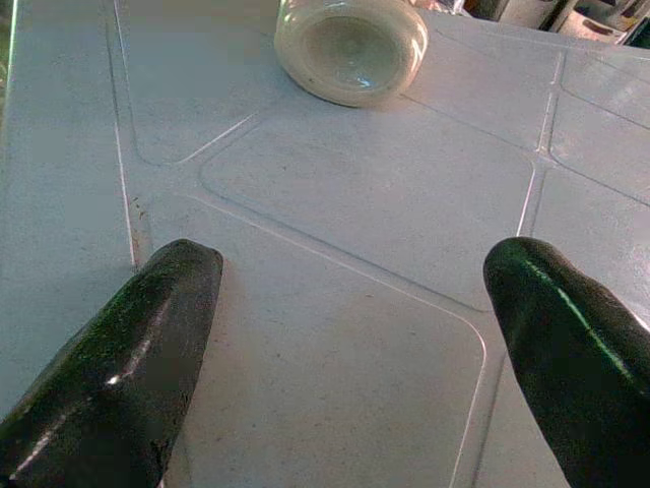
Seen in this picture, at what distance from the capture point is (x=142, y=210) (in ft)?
0.38

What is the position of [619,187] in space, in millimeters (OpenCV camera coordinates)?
(135, -25, 187)

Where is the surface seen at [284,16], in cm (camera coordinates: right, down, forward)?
(-1.6, -8.8, 16.1)

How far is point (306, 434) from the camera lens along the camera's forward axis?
89 millimetres

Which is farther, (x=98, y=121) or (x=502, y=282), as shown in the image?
(x=98, y=121)

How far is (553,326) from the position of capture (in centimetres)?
7.5

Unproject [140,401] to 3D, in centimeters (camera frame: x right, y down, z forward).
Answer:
(-2.8, 2.4, 6.3)

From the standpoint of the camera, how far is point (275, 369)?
96 millimetres

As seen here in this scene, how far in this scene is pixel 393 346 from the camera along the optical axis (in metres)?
0.10

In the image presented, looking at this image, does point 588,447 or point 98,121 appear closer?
point 588,447

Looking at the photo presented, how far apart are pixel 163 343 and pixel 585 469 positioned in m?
0.07

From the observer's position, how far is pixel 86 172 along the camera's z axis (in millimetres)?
119

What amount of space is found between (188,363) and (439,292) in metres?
0.07

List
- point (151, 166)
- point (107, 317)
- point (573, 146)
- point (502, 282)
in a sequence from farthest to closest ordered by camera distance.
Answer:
point (573, 146)
point (151, 166)
point (502, 282)
point (107, 317)

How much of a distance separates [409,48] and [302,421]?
143 mm

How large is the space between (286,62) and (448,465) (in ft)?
0.48

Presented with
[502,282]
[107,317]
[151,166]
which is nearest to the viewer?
[107,317]

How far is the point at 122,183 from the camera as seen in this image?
0.12m

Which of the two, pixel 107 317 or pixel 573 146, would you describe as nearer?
pixel 107 317

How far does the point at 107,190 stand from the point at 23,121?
1.59 inches

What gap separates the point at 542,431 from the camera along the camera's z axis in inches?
3.05

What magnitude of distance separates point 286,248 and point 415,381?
0.164 ft

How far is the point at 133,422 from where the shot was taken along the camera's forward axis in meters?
0.06
